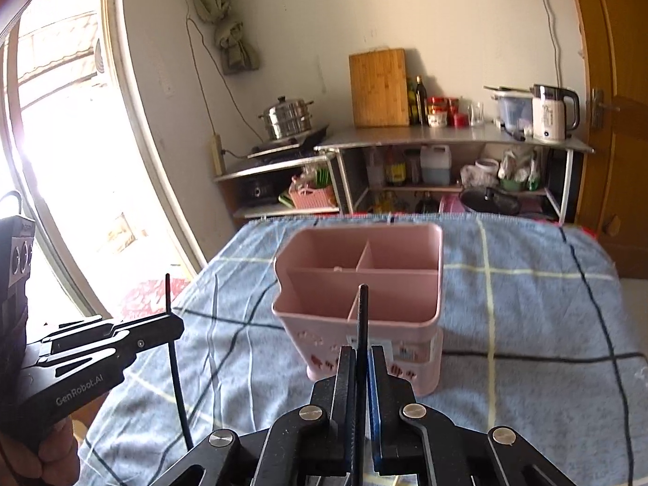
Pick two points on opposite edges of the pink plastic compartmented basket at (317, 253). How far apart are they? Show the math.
True size ≈ 15.4 cm
Edge pixels: (272, 310), (441, 309)
Apparent size = √((441 − 272)² + (310 − 309)²) = 169 px
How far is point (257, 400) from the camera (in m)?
0.30
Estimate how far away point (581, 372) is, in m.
0.24
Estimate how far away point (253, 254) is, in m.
0.56
